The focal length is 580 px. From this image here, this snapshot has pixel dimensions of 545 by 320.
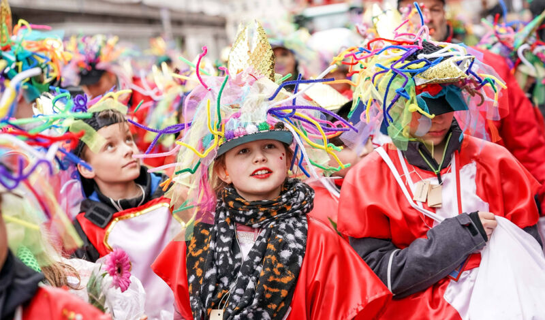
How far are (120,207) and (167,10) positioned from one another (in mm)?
19036

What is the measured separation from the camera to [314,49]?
5.98m

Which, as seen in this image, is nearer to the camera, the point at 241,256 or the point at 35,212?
the point at 35,212

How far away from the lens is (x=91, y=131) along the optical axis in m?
2.18

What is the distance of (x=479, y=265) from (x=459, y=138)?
603mm

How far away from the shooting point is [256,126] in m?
2.55

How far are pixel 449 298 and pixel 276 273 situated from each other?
32.5 inches

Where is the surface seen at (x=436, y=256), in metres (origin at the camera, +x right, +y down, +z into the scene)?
(0.73, 0.43, 2.57)

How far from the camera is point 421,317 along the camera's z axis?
2650 millimetres

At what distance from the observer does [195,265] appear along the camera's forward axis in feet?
8.65

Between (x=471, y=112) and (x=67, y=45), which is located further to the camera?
(x=67, y=45)

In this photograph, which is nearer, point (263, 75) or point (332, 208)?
point (263, 75)

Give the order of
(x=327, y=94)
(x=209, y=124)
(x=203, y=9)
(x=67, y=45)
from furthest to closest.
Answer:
1. (x=203, y=9)
2. (x=67, y=45)
3. (x=327, y=94)
4. (x=209, y=124)

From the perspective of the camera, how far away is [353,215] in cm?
277

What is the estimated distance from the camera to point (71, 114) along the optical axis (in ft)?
6.13

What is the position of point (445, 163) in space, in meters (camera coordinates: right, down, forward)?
(0.83, 0.02, 2.79)

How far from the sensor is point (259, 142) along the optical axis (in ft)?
8.58

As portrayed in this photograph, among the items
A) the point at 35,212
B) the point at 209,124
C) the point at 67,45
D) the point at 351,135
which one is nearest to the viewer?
the point at 35,212

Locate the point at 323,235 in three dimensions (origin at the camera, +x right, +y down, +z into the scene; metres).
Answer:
(0.23, 0.34, 2.59)

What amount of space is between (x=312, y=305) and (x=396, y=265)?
1.48ft

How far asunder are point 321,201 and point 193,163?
1.06 meters

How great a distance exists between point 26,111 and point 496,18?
399 centimetres

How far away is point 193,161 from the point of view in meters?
2.63
